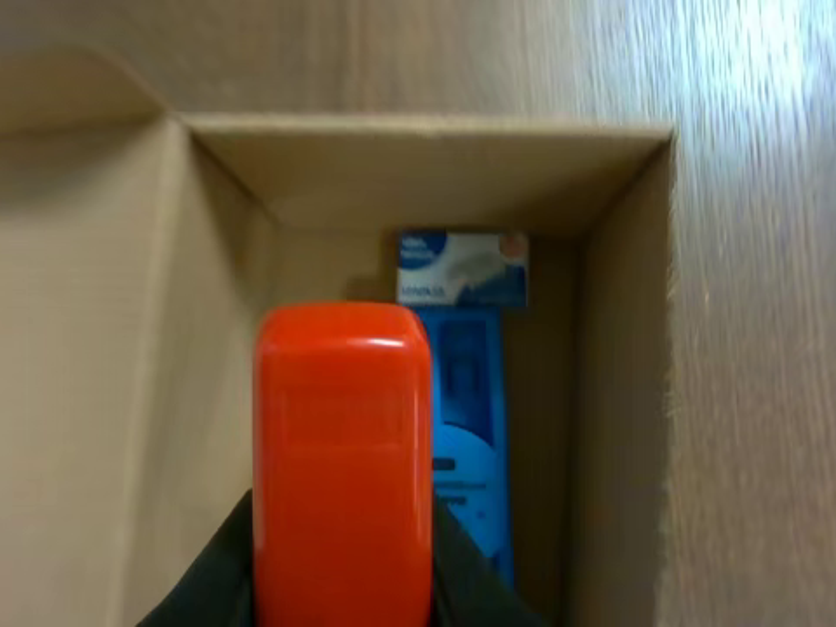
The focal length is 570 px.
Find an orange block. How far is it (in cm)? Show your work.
Position in the image: (343, 357)
Edge pixels: (255, 465), (429, 465)
Size in pixels = 429 − 255 = 174 px
Physical size ≈ 1.9 cm
Distance = focal length × physical size / size in pixels = 570 × 1.9 / 174 = 6.2 cm
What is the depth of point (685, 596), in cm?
21.5
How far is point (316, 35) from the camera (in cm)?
27.0
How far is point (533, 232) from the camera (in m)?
0.230
